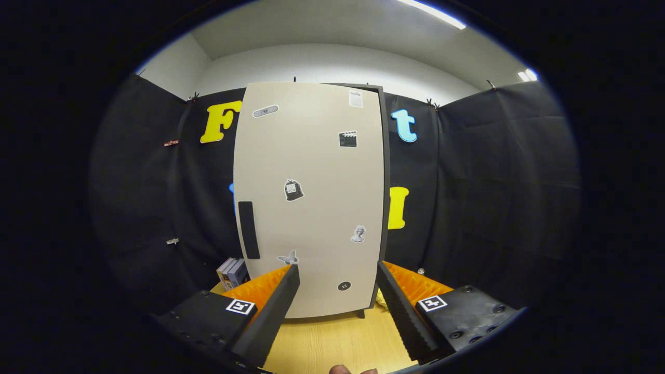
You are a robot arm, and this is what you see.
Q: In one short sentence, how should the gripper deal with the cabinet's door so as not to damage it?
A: Move it slowly and gently by its dark handle area, without scraping the stickers.
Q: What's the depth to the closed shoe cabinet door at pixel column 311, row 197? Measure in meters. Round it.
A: Roughly 0.34 meters from the viewpoint.
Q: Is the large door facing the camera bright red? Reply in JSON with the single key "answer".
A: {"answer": "no"}
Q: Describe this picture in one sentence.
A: A fisheye view shows two gripper jaws with orange inner parts in front of a pale, sticker-covered cabinet, with black curtain-like walls and colourful letters behind it.
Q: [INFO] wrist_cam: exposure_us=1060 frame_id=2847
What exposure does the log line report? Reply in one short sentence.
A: The log line reports an exposure of 1060 microseconds.
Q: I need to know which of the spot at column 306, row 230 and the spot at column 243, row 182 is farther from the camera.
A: It's the spot at column 306, row 230.
